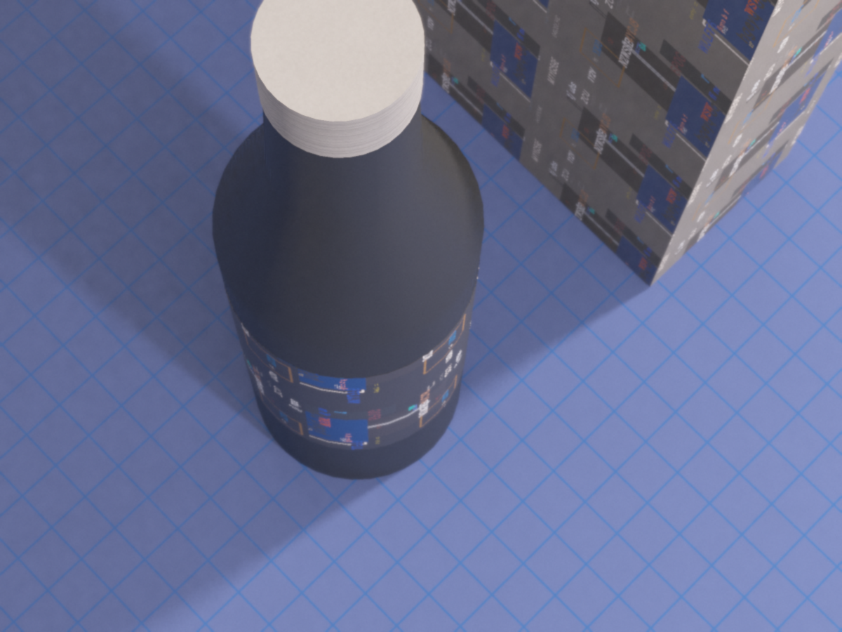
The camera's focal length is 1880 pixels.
the bottle at (349, 239) z distance from camera (meters) = 0.375
depth to the spot at (666, 116) (meters) = 0.457
distance from camera to the spot at (454, 248) (meters) = 0.400
